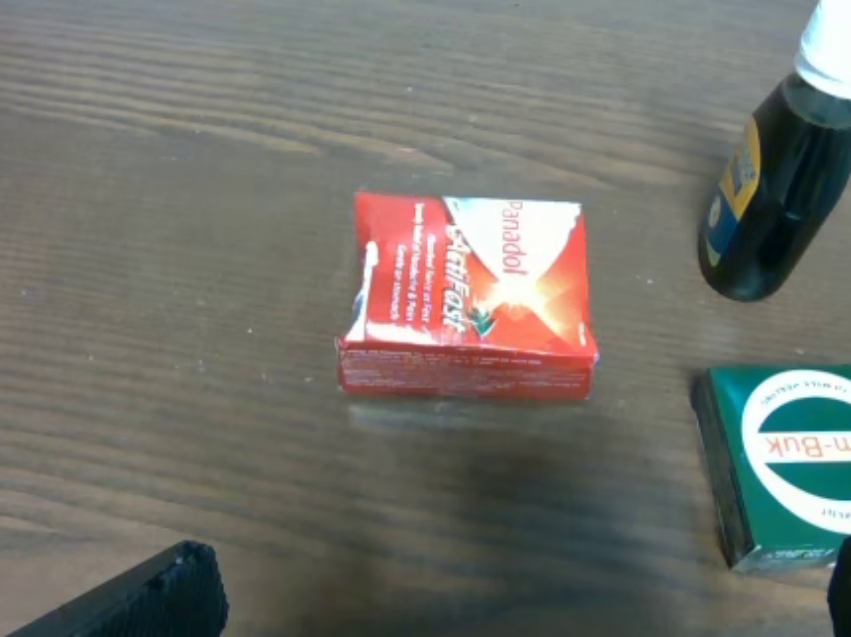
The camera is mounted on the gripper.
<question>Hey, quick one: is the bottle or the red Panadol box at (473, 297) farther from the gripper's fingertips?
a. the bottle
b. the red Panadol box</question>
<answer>a. the bottle</answer>
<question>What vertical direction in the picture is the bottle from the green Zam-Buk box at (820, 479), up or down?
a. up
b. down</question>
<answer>a. up</answer>
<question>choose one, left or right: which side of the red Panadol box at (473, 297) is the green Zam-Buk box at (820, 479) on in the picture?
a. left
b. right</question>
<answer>b. right</answer>
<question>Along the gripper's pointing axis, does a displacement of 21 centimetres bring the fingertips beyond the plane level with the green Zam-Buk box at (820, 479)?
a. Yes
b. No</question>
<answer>a. Yes</answer>
